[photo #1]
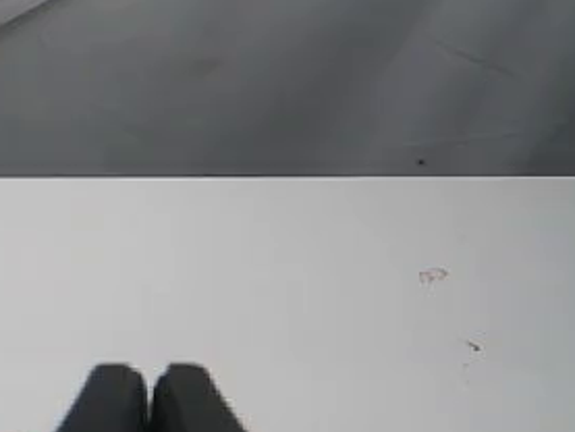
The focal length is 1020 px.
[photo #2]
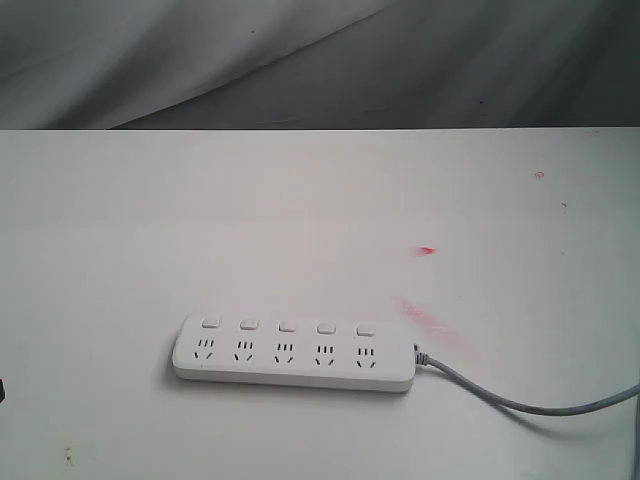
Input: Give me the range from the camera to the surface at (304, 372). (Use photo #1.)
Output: Around 46.7 centimeters.
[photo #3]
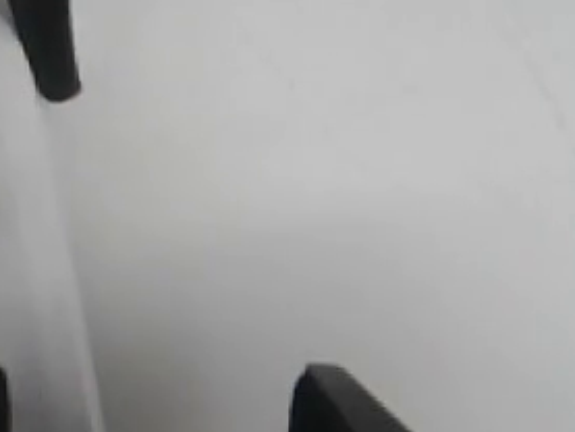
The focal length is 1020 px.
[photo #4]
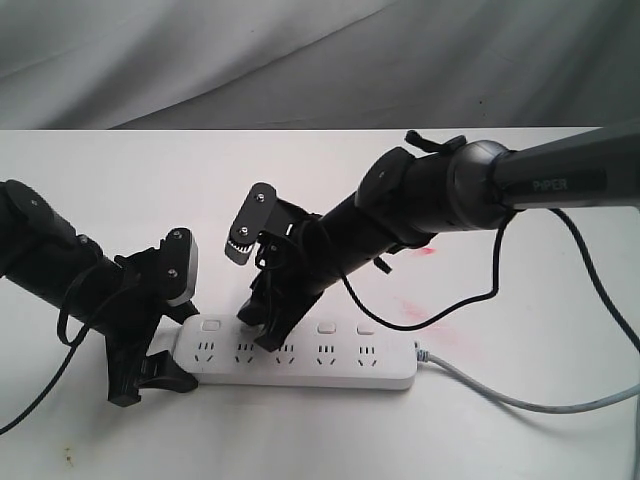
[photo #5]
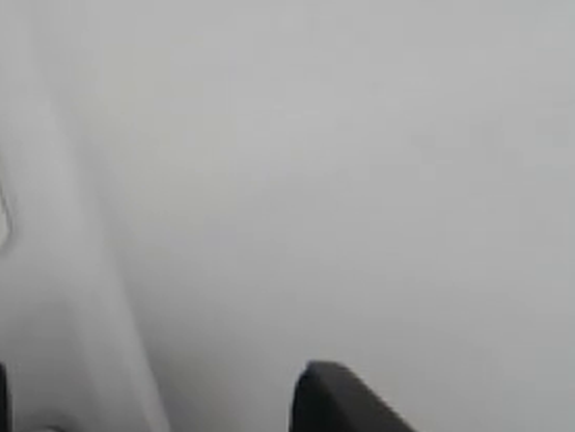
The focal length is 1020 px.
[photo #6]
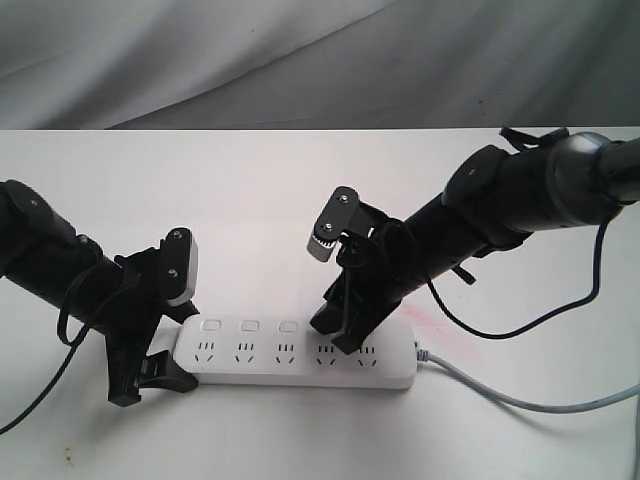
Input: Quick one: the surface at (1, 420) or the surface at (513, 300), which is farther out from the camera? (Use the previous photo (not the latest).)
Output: The surface at (513, 300).
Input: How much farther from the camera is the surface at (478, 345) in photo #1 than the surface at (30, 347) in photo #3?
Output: 35.7 centimeters.
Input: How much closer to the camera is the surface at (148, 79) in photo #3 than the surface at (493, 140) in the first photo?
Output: 71.1 centimeters.
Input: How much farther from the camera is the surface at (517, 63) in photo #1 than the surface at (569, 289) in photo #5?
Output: 71.0 centimeters.
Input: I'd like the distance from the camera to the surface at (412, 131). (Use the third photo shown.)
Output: Around 17.4 centimeters.
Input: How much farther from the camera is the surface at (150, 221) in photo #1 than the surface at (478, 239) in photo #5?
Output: 44.8 centimeters.
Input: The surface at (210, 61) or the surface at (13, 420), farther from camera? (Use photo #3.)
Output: The surface at (210, 61).
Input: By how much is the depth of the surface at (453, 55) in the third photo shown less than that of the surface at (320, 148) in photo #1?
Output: 71.0 centimeters.
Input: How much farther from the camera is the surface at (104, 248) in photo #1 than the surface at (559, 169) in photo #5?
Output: 41.8 centimeters.
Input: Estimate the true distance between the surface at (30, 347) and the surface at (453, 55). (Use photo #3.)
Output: Around 8.9 centimeters.
